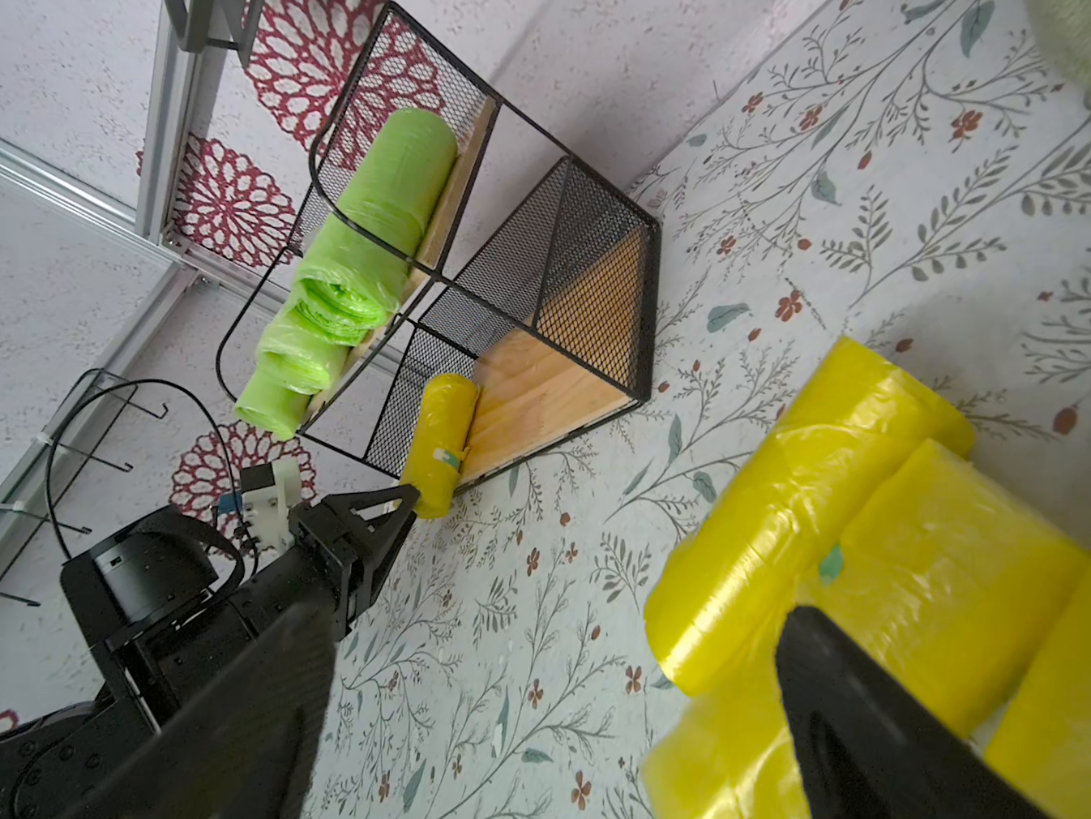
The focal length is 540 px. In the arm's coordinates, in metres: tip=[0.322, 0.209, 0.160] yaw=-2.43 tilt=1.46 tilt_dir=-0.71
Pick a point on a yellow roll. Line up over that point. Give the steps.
Yellow roll: at (864, 413)
Going straight down, the gripper lands at: (1013, 808)
Error right in the image: about 0.032 m (measured parallel to the ground, though from here the point appears left of the landing spot)
Error up in the image: about 0.086 m
Image right, in the arm's axes = (cos(yaw), sin(yaw)) = (cos(-2.43), sin(-2.43)) = (-0.757, -0.653)
Image up, in the arm's axes = (-sin(yaw), cos(yaw)) = (0.653, -0.757)
Move = error right * image right + error up * image up = 0.032 * (-0.757, -0.653) + 0.086 * (0.653, -0.757) = (0.032, -0.086) m
New position = tip + move = (0.322, 0.209) + (0.032, -0.086) = (0.354, 0.123) m
Length of the move = sqrt(0.032^2 + (-0.086)^2) = 0.092 m
Lined up before moving (within 0.02 m)? 0.092 >= 0.02, so no
